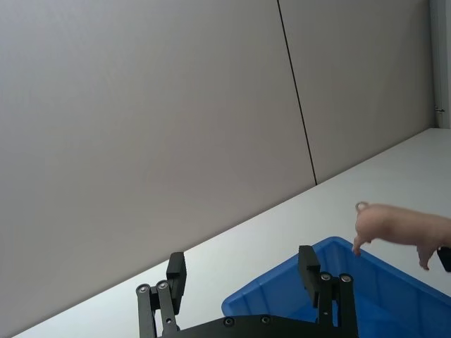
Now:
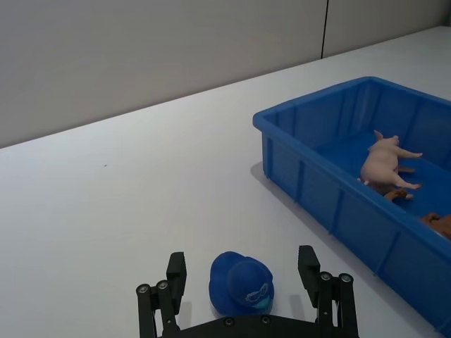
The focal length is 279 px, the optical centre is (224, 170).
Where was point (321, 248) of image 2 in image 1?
out of view
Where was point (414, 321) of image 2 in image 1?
out of view
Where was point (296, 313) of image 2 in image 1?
out of view
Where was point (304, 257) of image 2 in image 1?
on the gripper
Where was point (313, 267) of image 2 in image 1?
on the gripper
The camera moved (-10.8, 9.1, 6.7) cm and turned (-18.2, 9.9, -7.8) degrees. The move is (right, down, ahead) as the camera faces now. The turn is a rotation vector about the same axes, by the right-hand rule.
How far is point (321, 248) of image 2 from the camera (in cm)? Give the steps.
Same point in image 1: out of view, so can't triangulate
Depth ≈ 23.0 cm
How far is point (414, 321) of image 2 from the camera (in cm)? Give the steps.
Same point in image 1: out of view, so can't triangulate
Depth ≈ 18.4 cm
